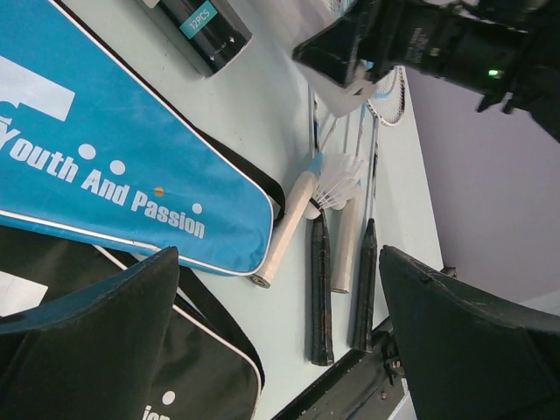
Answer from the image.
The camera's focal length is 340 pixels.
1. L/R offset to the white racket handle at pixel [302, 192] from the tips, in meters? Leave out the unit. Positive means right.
+0.027
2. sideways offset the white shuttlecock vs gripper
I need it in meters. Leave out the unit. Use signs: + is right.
+0.076
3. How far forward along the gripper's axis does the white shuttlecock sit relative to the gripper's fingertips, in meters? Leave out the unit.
0.239
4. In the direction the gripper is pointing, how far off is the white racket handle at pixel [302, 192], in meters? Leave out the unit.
0.212
